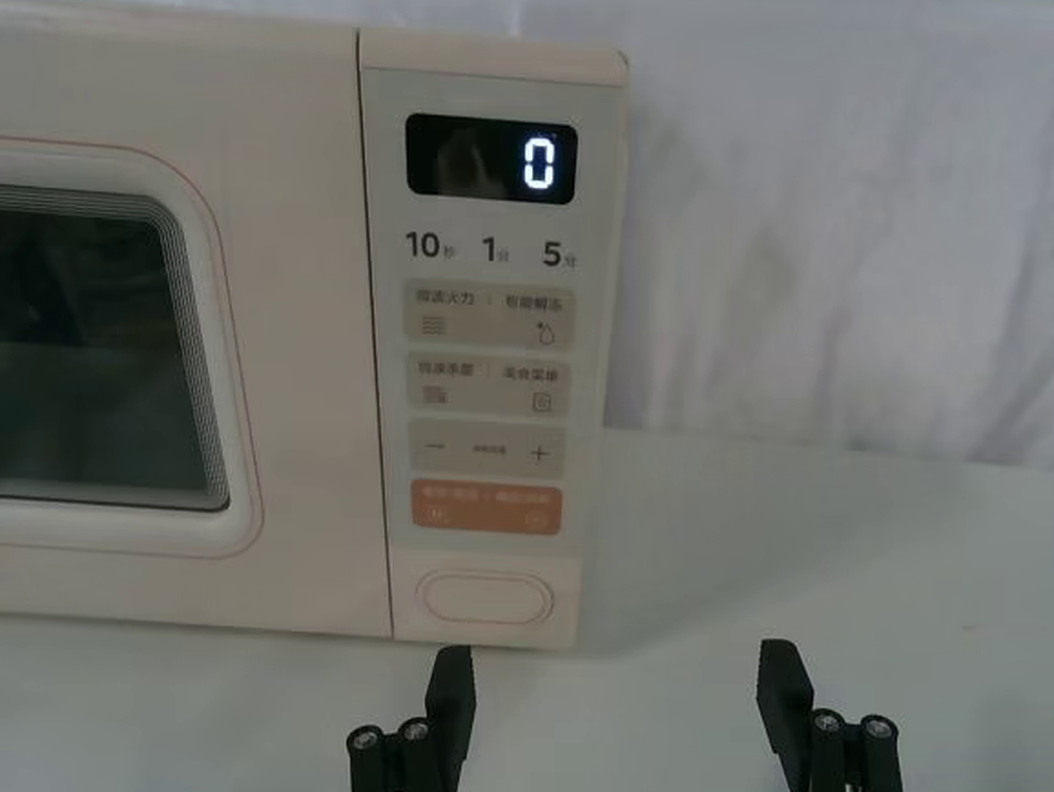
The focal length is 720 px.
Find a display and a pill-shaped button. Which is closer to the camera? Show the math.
Display: pixel (491, 161), depth ≈ 24.6 cm
Pill-shaped button: pixel (484, 599), depth ≈ 34.3 cm
Depths: 24.6 < 34.3
Answer: display
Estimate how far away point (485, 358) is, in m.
0.282
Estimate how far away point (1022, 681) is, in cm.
37.6
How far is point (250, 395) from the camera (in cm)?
29.3
